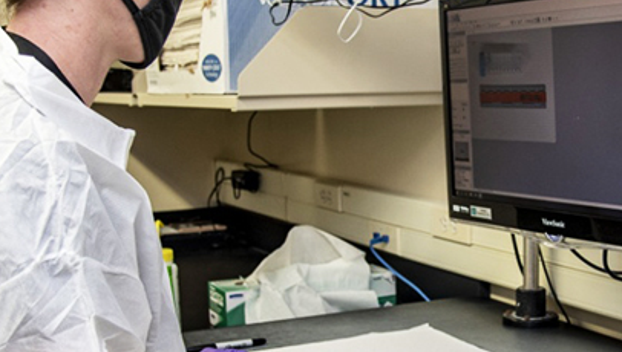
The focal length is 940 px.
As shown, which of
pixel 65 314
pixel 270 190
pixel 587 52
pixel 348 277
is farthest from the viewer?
pixel 270 190

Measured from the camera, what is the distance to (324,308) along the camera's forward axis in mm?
1883

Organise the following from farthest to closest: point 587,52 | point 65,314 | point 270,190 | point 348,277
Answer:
point 270,190, point 348,277, point 587,52, point 65,314

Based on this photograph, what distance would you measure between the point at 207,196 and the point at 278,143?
46 centimetres

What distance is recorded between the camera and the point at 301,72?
173 centimetres

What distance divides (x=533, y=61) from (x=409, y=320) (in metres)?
0.56

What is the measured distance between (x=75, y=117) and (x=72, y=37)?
10 centimetres

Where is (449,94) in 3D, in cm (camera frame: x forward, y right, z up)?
(160, 24, 14)

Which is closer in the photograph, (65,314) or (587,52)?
(65,314)

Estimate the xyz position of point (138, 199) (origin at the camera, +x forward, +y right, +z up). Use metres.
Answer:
(0.97, -0.17, -0.02)

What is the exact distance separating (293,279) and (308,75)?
44 centimetres

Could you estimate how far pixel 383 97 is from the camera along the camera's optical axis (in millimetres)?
1827

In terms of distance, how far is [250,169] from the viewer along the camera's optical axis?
2.94 meters

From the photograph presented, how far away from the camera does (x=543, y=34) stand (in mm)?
1387

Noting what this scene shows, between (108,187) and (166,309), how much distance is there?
0.55 ft

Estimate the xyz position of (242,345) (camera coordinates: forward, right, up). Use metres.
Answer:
(1.59, -0.11, -0.28)

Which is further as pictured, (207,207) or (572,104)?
(207,207)

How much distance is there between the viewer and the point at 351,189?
234 centimetres

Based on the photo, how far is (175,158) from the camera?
10.3 feet

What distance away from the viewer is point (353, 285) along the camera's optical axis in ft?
6.35

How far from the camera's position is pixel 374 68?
180cm

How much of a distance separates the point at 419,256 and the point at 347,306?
25 centimetres

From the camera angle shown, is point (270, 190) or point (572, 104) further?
point (270, 190)
